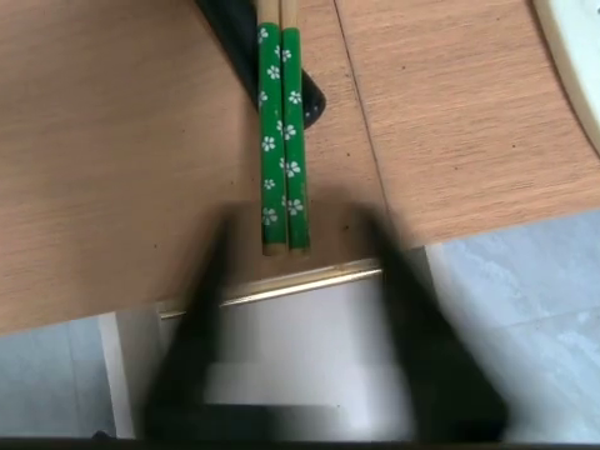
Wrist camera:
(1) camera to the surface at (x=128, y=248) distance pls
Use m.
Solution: Its depth is about 0.148 metres.
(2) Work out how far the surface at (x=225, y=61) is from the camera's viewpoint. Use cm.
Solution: Roughly 16.4 centimetres from the viewpoint.
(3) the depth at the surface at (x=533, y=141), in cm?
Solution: The camera is 16.2 centimetres from the surface at (x=533, y=141).
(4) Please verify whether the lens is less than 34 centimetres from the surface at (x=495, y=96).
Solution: Yes.
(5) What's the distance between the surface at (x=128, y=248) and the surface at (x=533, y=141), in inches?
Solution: About 6.3 inches.
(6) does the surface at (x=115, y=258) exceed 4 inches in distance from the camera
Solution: Yes.
